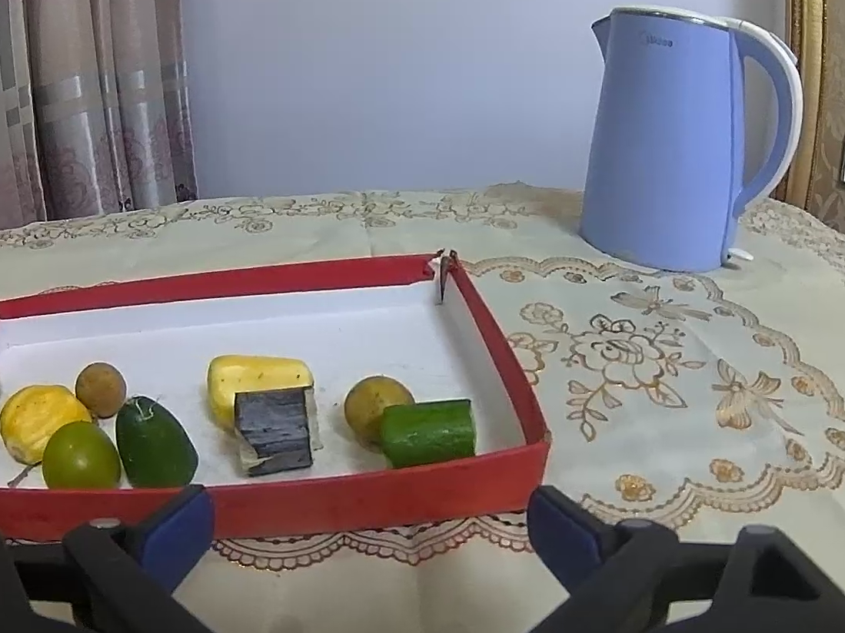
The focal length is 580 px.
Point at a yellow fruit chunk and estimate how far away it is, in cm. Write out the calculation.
Position in the image: (232, 375)
Edge pixels: (209, 402), (288, 358)
Size in the image = √((288 − 209)² + (402 − 358)²) = 90 px
True size ≈ 4.4 cm
Depth = focal length × true size ÷ size in the image = 580 × 4.4 ÷ 90 = 28.4 cm
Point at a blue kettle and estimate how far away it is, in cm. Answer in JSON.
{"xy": [667, 194], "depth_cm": 43.1}
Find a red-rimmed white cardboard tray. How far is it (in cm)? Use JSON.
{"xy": [356, 319], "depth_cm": 35.5}
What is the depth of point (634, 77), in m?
0.410
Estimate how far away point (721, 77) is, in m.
0.374
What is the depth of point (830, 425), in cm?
25.1
